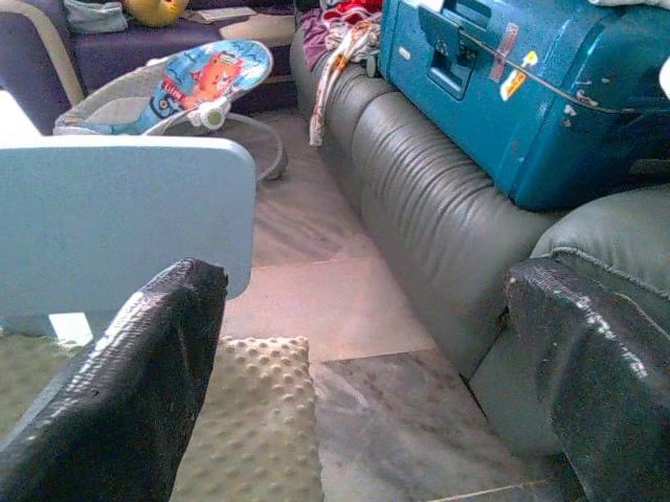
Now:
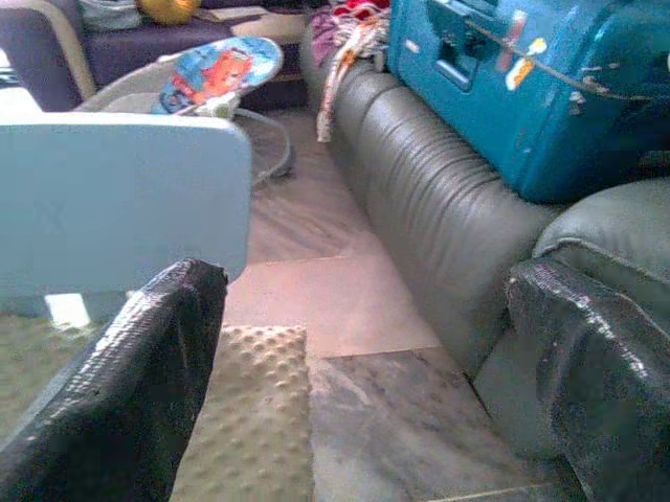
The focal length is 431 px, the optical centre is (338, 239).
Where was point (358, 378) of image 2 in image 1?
[356, 381]
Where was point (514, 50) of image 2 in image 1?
[507, 62]
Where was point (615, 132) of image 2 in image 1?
[606, 142]
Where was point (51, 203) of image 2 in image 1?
[56, 224]
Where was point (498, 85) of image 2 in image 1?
[492, 94]
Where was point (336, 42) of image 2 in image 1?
[327, 46]
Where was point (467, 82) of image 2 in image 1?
[460, 90]
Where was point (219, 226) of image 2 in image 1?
[224, 243]
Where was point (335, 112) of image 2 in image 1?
[327, 116]
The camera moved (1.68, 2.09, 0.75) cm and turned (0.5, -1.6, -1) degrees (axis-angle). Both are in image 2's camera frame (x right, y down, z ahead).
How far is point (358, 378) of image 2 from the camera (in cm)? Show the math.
Same point in image 1: (356, 381)
Lens distortion: small
Without the rotation = (356, 381) rotated by (-0.5, 1.6, 1) degrees = (366, 386)
Shift in x = 366 - 358 = 8 px, too small to triangulate
Depth ≈ 94.3 cm
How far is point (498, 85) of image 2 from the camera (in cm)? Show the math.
Same point in image 1: (492, 94)
Lens distortion: small
Without the rotation = (492, 94) rotated by (-0.5, 1.6, 1) degrees = (508, 100)
Shift in y = 100 - 85 = 15 px
Pixels from centre = 100 - 239 = -139 px
Depth = (focal length × move down - pixels from centre × move ahead) / shift = (431 × 2.09 - (-139) × 0.75) / 15 = (900.79 - (-104.25)) / 15 = 1005.04 / 15 = 67.0 cm
